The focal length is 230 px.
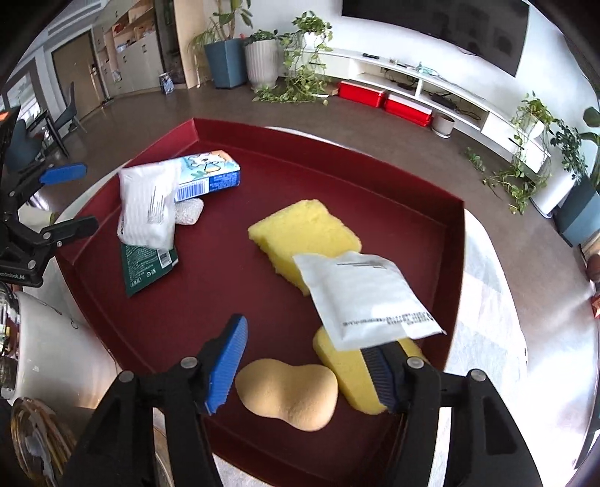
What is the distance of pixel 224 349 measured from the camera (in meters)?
0.084

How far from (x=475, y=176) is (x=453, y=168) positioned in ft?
0.546

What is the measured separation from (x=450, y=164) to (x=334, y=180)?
4.227 ft

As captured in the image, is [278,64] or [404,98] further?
[278,64]

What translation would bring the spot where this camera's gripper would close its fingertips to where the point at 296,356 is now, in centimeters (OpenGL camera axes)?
(-0.4, -2.6, -1.1)

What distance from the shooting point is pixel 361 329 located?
0.295 feet

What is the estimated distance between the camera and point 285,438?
0.363ft

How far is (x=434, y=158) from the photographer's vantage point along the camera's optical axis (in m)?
1.078

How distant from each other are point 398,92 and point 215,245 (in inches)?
64.43

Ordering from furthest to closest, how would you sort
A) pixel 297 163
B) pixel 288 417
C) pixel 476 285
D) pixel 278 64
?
pixel 278 64 → pixel 297 163 → pixel 476 285 → pixel 288 417

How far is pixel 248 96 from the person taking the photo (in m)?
1.511

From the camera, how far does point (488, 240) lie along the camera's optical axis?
0.649ft

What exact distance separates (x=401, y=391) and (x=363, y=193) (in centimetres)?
19.3

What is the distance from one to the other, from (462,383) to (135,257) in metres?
0.242

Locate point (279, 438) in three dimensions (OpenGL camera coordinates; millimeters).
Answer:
(-13, -111, -111)

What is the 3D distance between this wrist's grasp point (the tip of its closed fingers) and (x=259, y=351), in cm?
3.9

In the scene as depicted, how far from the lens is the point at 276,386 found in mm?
101

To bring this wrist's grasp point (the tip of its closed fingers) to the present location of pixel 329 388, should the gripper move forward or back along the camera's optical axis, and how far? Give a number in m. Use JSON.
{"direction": "back", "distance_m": 0.029}

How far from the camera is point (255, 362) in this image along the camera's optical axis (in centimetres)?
11.3

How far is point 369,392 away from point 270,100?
184.0 centimetres

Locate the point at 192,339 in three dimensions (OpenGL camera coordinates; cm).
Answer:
(-7.6, -5.6, -14.3)

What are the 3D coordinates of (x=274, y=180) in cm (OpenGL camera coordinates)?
(-2.7, 8.1, -22.5)

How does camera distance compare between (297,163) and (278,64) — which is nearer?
(297,163)

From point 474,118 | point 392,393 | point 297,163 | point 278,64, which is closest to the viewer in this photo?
point 392,393

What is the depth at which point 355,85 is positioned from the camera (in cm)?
129.6

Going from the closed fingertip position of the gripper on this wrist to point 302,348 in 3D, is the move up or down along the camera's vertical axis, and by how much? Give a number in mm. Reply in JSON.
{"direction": "down", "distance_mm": 22}

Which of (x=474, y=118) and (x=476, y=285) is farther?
(x=474, y=118)
